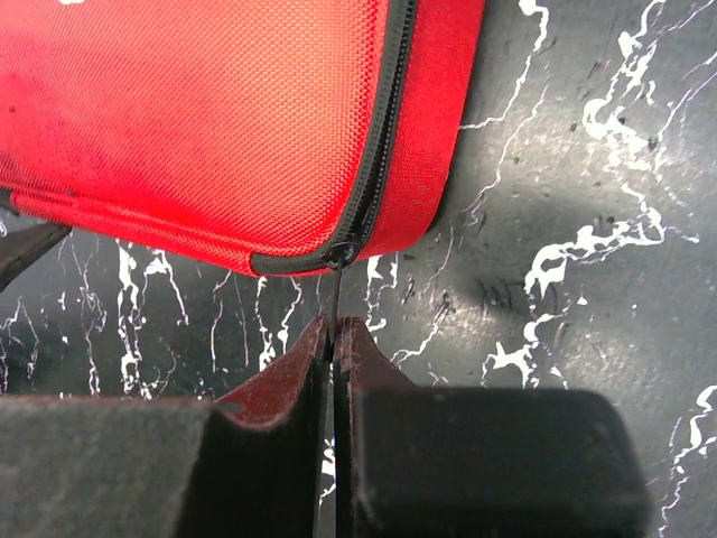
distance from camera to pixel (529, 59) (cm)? It's roughly 20.5 cm from the lens.
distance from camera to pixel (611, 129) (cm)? It's roughly 19.7 cm from the lens.
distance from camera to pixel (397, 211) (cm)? It's roughly 17.3 cm from the lens.
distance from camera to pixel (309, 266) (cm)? It's roughly 15.3 cm from the lens.
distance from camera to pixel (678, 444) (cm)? It's roughly 20.7 cm from the lens.
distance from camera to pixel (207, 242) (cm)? It's roughly 17.1 cm from the lens.
